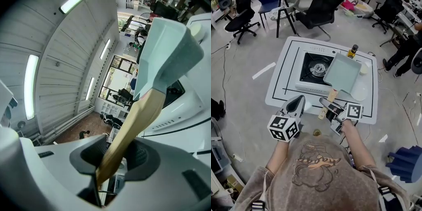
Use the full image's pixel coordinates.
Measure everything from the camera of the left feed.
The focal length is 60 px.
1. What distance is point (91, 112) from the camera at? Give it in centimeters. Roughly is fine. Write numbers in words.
four hundred fifty-six centimetres
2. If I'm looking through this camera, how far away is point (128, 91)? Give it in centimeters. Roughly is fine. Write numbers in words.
one hundred ninety-three centimetres
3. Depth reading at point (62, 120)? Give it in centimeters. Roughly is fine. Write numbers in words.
two hundred fifty-four centimetres
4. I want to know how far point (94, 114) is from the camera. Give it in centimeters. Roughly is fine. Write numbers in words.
four hundred forty-six centimetres
